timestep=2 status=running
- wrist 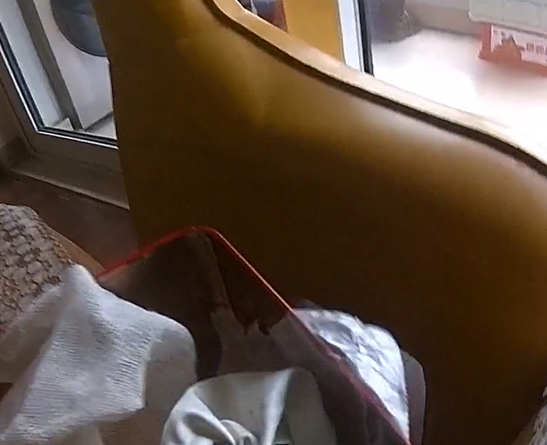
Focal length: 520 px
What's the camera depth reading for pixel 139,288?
224 millimeters from the camera.

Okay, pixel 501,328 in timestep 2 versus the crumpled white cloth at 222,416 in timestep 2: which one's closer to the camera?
The crumpled white cloth at 222,416 in timestep 2 is nearer the lens.

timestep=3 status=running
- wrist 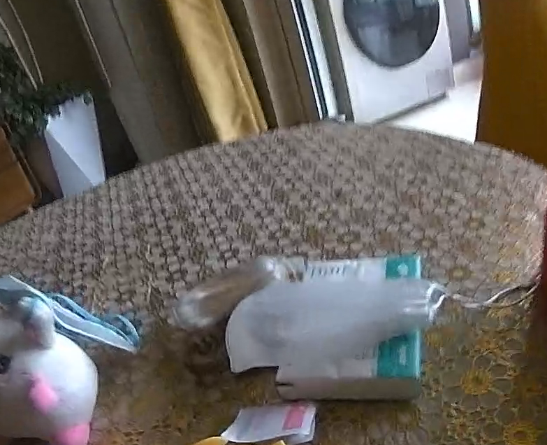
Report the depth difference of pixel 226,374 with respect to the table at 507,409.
Roughly 77 millimeters farther from the camera.

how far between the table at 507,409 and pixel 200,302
approx 212 millimeters

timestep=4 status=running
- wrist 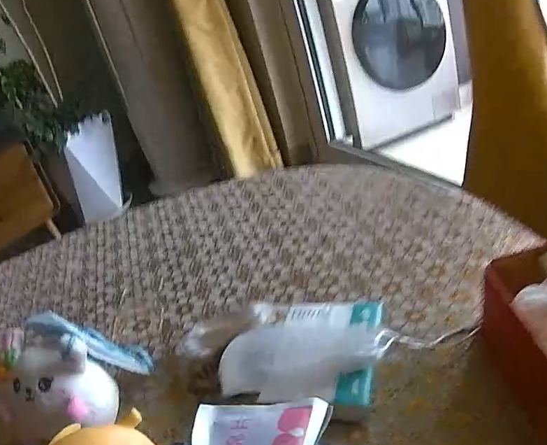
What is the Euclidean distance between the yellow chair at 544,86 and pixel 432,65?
About 1403 millimeters.

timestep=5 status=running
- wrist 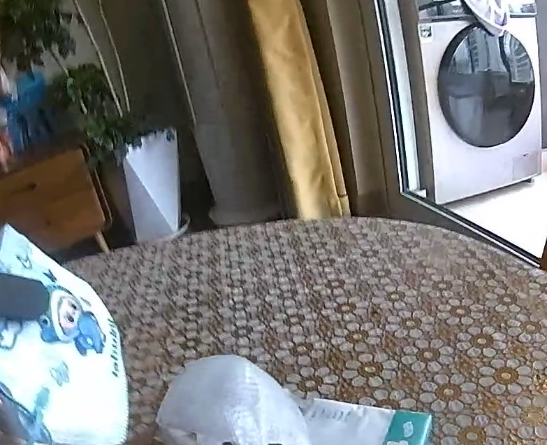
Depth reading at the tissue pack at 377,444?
I'd estimate 292 millimeters.

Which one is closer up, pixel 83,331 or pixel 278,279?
The closer one is pixel 83,331.

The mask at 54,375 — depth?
Depth: 209 millimeters.

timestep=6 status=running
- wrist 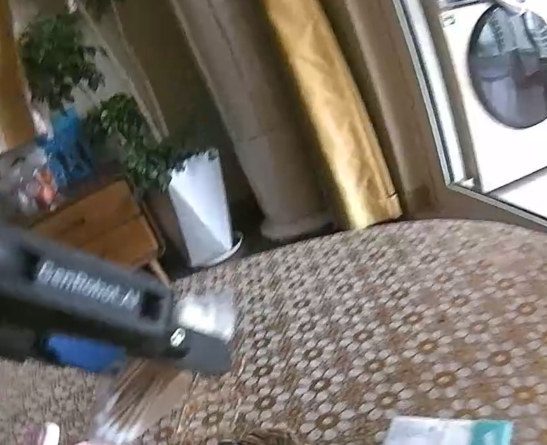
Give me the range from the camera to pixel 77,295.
The camera is 146 millimeters from pixel 77,295.

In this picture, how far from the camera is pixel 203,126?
About 1912 millimeters.

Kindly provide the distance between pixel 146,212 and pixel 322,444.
My estimate is 1544 millimeters.

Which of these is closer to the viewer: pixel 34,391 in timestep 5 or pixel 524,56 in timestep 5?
Should be pixel 34,391 in timestep 5.

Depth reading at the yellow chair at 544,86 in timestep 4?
719 millimeters from the camera.

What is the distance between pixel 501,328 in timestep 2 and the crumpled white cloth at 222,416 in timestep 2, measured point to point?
It comes to 339 millimeters.

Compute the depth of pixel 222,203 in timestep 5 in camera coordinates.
Looks like 1945 millimeters.

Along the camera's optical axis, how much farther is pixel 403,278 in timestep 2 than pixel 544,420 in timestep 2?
Approximately 140 millimeters.

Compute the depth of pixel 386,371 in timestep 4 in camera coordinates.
Depth: 396 millimeters.

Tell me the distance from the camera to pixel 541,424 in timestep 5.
Estimated at 303 millimeters.

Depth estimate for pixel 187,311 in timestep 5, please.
Looks like 523 millimeters.

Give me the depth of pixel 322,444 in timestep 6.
361 millimeters.

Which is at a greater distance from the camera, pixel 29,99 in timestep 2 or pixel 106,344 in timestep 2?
Pixel 29,99 in timestep 2 is deeper.

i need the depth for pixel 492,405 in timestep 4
Roughly 342 millimeters from the viewpoint.

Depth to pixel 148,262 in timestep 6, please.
Pixel 148,262 in timestep 6 sits about 1833 millimeters away.

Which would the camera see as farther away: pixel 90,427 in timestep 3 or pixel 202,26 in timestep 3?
Pixel 202,26 in timestep 3 is the farther one.

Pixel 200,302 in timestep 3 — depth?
Depth: 353 millimeters.

